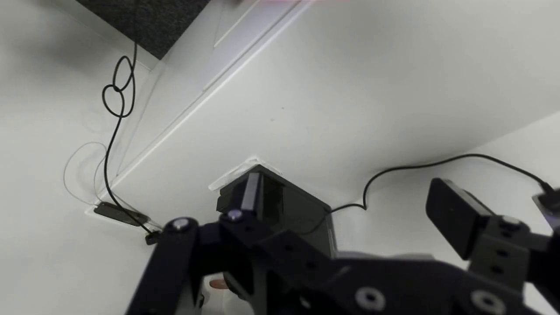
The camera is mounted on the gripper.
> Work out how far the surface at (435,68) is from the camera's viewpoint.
Roughly 57.3 centimeters.
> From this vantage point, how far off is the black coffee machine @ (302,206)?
Roughly 84.5 centimeters.
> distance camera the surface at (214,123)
Roughly 67.4 centimeters.
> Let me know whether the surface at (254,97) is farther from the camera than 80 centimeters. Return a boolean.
False
